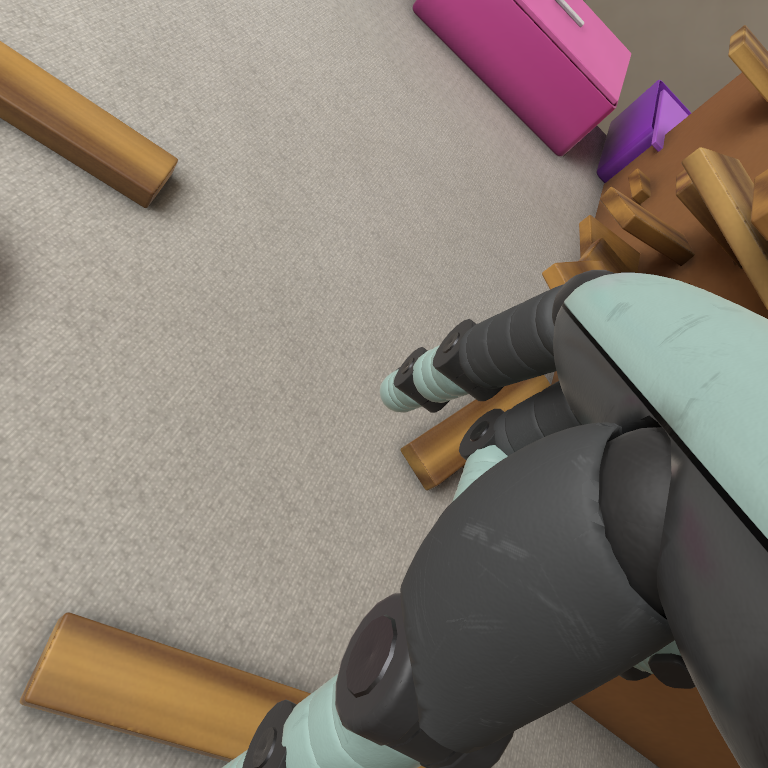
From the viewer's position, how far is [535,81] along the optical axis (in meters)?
0.833

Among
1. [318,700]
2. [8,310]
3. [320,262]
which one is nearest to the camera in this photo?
[318,700]

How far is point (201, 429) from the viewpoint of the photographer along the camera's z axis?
40.6 cm

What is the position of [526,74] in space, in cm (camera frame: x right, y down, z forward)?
(18.4, -39.9, 83.2)

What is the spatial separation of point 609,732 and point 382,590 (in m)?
0.222

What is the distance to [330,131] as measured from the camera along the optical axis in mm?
620

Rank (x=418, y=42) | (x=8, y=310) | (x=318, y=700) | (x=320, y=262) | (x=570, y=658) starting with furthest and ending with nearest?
(x=418, y=42) → (x=320, y=262) → (x=8, y=310) → (x=318, y=700) → (x=570, y=658)

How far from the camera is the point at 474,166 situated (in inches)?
29.50

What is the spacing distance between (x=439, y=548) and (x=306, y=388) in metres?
0.388

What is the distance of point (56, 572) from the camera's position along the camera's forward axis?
32.6 cm

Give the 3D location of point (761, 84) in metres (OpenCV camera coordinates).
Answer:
(0.360, -0.286, 0.615)

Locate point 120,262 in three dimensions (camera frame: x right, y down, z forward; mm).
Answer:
(-174, -80, 426)

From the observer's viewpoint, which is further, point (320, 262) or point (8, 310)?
point (320, 262)

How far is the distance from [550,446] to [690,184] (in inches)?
19.09

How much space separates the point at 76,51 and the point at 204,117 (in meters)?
0.100

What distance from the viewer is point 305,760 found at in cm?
10.4

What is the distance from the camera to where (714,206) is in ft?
1.395

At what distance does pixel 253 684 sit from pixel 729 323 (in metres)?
0.326

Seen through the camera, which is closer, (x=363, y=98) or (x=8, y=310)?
(x=8, y=310)

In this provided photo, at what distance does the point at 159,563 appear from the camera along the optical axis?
14.04 inches

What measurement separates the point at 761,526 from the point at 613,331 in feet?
0.143

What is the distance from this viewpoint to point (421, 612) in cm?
8.6

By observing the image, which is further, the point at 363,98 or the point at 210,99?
the point at 363,98
